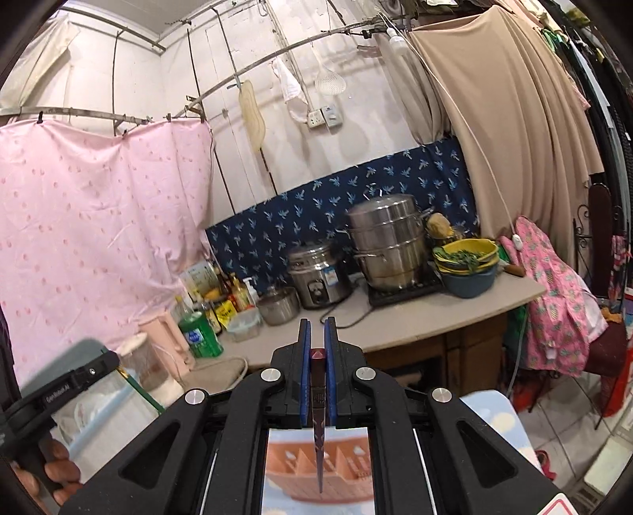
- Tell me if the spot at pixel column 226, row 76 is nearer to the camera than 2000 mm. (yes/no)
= Yes.
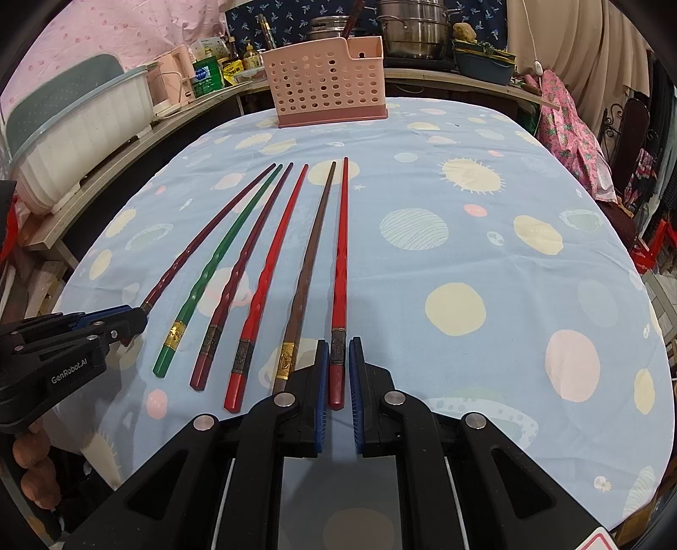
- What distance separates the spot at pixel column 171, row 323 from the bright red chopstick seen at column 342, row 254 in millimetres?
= 130
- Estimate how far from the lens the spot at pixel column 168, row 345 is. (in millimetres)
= 142
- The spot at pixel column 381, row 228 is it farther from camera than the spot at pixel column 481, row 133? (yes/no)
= No.
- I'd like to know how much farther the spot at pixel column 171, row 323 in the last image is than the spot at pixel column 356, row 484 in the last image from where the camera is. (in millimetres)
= 66
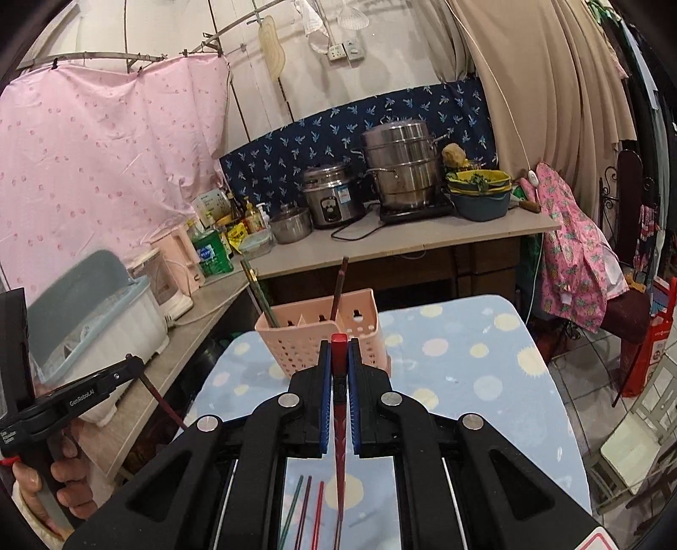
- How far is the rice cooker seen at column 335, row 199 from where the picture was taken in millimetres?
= 1037
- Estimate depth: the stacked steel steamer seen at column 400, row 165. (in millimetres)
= 834
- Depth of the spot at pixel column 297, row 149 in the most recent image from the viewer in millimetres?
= 1202
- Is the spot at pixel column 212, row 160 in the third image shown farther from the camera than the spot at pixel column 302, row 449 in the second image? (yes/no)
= Yes.
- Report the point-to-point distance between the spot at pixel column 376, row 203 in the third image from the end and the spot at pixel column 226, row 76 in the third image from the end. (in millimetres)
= 1290
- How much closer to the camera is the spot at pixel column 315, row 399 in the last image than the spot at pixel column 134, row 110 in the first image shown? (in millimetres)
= 810
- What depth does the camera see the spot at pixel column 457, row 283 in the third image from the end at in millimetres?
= 722
